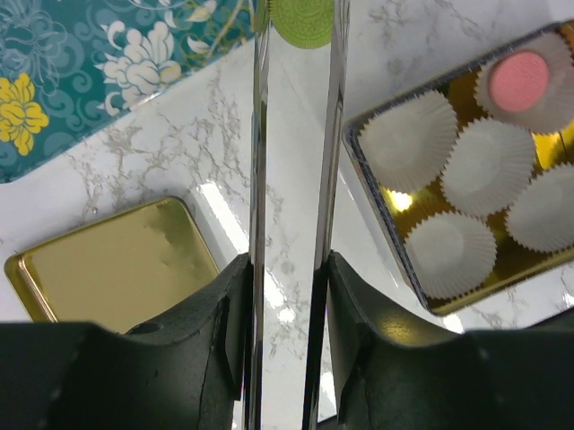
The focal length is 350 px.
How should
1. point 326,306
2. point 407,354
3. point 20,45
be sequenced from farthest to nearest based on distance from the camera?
point 20,45
point 326,306
point 407,354

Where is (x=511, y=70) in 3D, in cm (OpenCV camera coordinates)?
(17.0, -11.3, 26.9)

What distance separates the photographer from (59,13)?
265mm

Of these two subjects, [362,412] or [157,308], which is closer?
[362,412]

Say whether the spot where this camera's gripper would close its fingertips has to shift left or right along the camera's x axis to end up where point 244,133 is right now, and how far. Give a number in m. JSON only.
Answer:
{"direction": "left", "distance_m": 0.038}

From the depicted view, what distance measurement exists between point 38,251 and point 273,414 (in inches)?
10.86

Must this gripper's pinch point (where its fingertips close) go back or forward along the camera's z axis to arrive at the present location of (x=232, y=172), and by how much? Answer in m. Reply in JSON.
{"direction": "forward", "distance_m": 0.152}

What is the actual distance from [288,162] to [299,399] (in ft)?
0.787

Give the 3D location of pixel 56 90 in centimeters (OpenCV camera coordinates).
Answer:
(-18.8, -10.1, 27.8)

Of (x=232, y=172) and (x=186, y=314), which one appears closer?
(x=186, y=314)

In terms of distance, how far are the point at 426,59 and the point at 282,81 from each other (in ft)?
0.386

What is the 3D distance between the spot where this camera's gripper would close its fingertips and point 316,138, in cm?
17.0

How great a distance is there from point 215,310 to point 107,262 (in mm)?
274

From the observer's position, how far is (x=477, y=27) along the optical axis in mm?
278

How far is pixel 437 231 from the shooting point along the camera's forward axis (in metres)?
0.284

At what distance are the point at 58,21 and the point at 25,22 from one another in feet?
0.081

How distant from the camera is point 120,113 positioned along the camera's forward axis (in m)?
0.279

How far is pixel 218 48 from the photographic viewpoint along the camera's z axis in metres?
0.274

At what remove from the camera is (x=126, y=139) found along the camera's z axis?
0.961 feet

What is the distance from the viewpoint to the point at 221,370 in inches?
3.01

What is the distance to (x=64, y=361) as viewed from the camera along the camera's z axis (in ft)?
0.105

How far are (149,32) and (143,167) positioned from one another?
10.6 cm

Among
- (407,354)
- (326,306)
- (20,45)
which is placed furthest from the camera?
(20,45)

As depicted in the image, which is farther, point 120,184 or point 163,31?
point 120,184

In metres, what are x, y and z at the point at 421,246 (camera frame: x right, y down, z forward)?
(0.106, 0.025, 0.287)

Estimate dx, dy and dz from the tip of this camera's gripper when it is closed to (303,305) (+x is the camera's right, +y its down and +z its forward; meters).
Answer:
(0.013, 0.065, 0.183)

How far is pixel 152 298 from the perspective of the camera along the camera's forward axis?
0.325 meters
